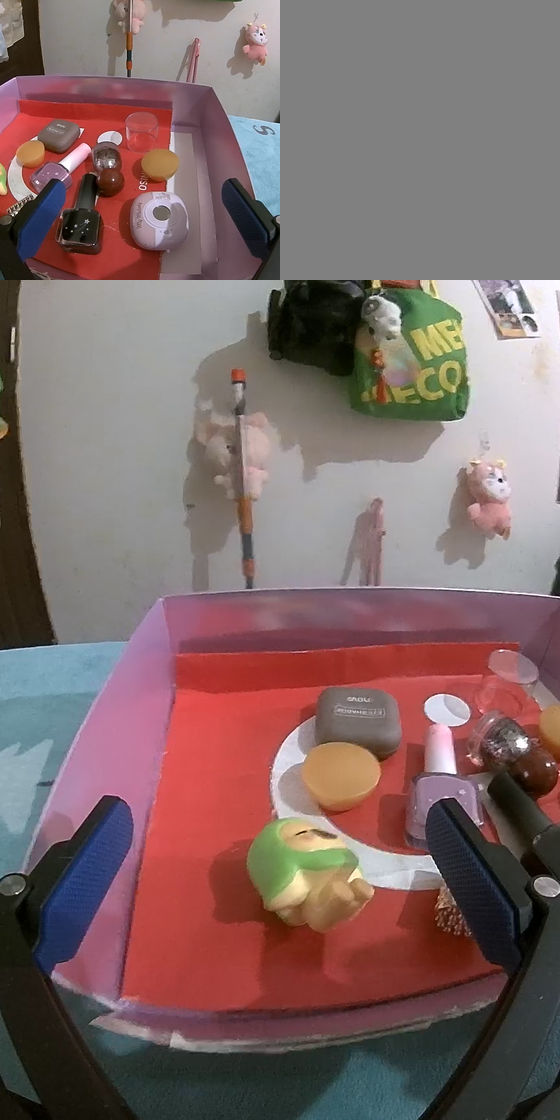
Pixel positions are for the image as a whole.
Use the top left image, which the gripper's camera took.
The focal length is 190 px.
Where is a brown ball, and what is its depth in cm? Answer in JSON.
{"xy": [110, 182], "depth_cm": 16.3}
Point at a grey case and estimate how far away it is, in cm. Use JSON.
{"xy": [58, 135], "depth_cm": 21.7}
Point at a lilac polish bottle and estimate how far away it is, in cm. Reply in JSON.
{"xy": [56, 171], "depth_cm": 17.0}
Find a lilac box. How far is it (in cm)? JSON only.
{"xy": [223, 134], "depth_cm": 17.4}
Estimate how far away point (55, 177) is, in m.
0.164
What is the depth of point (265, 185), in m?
0.182
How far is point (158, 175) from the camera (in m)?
0.176
